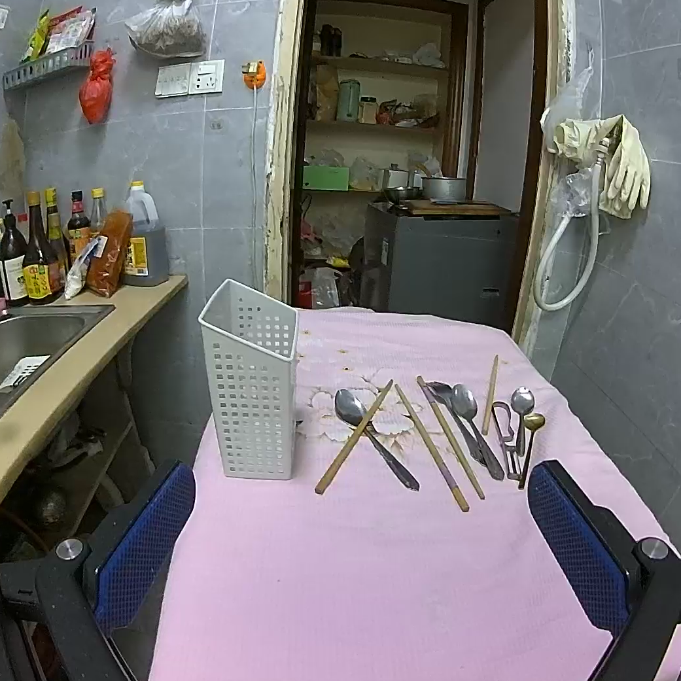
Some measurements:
Between the doorway and the white perforated utensil holder, the one that comes first in depth is the white perforated utensil holder.
Between the small gold spoon and the pink tablecloth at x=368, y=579, the one that comes first in depth is the pink tablecloth.
Taking its longest dimension, the white perforated utensil holder measures about 195mm.
